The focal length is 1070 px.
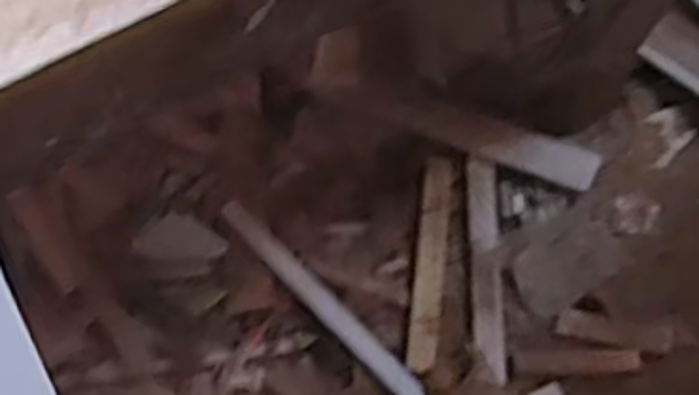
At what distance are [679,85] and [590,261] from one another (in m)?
0.39

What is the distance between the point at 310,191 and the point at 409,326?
0.33m

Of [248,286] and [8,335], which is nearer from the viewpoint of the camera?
[8,335]

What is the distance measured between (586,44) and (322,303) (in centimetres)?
64.4

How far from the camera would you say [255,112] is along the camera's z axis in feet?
6.51

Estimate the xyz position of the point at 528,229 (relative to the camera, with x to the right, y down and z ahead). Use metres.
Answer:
(0.301, 0.055, 1.825)

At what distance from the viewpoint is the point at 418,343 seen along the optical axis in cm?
174.2

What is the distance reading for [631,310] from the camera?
174.7 cm

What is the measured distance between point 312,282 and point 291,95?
395 mm

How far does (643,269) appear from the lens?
1.78 meters

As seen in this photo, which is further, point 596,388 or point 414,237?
point 414,237

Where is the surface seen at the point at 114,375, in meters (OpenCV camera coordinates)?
(-0.391, 0.295, 1.766)

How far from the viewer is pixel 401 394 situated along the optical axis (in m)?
1.69

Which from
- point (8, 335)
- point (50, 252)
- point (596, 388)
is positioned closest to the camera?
point (8, 335)

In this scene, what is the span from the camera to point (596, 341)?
1.74 m

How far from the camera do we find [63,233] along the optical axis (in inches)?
73.73

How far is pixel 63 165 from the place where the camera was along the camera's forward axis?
1.92 metres

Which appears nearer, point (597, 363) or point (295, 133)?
point (597, 363)

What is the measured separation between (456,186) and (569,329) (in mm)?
330

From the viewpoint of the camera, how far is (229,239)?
1823 mm

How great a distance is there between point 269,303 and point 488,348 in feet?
1.20

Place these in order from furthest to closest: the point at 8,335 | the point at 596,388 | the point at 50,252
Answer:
the point at 50,252, the point at 596,388, the point at 8,335

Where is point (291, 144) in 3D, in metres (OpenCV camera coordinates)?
(-0.106, -0.096, 1.964)
